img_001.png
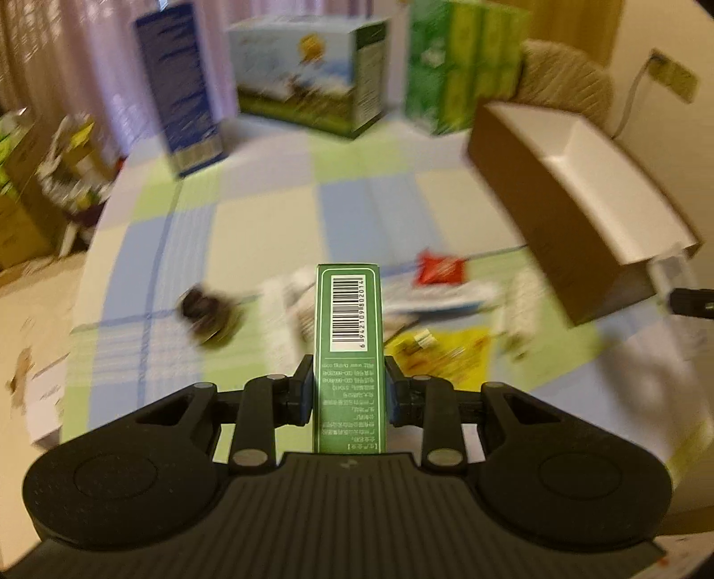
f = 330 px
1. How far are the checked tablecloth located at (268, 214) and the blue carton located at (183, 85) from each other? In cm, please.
23.7 cm
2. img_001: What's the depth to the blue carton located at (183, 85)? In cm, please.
37.2 cm
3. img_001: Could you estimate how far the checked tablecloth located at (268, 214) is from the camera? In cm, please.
43.2 cm
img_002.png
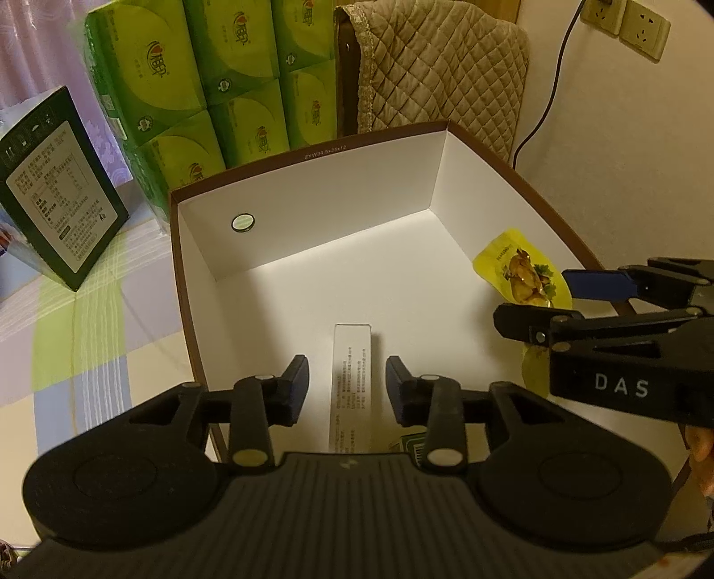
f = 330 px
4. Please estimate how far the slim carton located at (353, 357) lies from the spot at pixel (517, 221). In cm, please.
16.7 cm
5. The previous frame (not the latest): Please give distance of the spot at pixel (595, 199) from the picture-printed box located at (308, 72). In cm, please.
55.2 cm
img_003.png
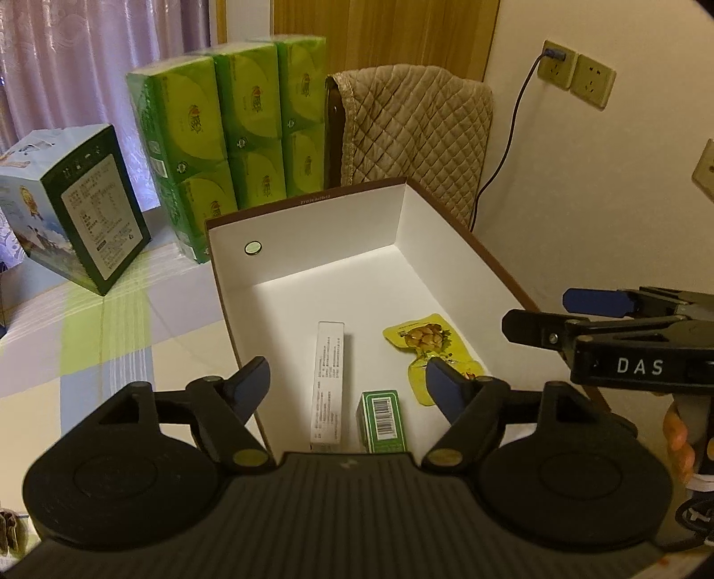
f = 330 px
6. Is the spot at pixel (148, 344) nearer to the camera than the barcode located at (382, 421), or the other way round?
The barcode located at (382, 421)
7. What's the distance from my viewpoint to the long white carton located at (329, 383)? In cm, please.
29.3 cm
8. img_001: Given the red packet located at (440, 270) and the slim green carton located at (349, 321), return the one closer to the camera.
The slim green carton
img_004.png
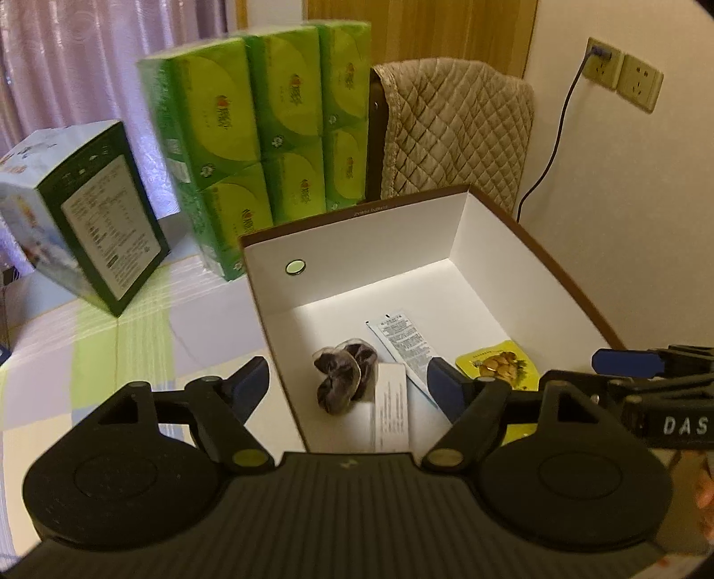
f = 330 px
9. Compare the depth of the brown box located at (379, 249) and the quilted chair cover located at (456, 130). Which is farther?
The quilted chair cover
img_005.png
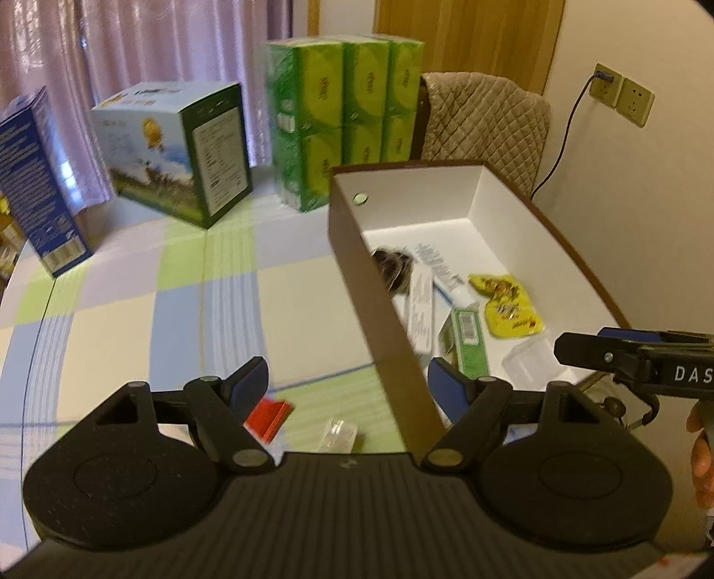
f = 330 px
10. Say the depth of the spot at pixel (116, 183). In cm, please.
51.6 cm
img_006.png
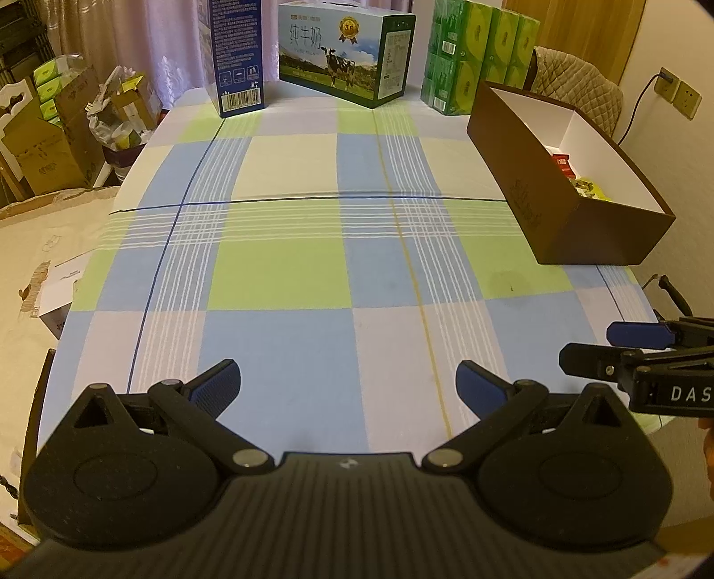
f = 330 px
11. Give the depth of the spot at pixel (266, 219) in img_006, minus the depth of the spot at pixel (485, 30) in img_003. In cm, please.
-13.2 cm
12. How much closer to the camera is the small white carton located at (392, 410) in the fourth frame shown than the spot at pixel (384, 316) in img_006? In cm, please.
7.9 cm
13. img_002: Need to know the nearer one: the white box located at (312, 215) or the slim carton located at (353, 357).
The slim carton
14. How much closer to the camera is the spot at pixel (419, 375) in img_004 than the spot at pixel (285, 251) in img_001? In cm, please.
10.0 cm
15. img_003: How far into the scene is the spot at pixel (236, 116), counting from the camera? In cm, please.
34.1 cm
